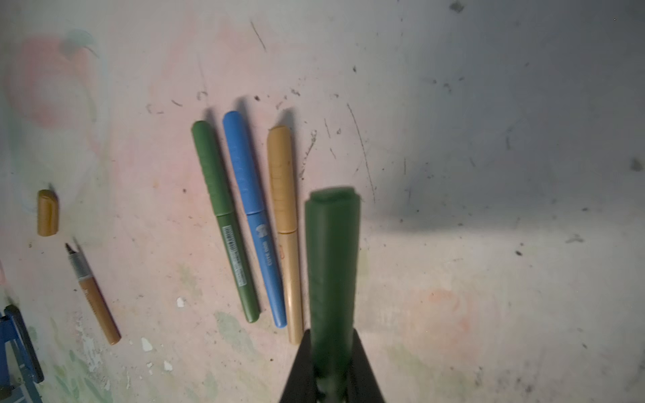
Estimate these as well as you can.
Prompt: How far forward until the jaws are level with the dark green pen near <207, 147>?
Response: 3.5 inches.

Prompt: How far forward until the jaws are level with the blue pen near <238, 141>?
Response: 3.1 inches.

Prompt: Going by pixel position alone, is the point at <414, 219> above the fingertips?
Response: Yes.

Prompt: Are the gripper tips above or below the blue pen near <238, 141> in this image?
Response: Below.

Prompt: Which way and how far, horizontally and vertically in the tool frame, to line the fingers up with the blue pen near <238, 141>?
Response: Left by 2.2 inches, up by 2.4 inches.

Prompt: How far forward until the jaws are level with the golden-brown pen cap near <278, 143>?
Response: 2.7 inches.

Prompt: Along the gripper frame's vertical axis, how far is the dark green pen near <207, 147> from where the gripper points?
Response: Up by 2.1 inches.

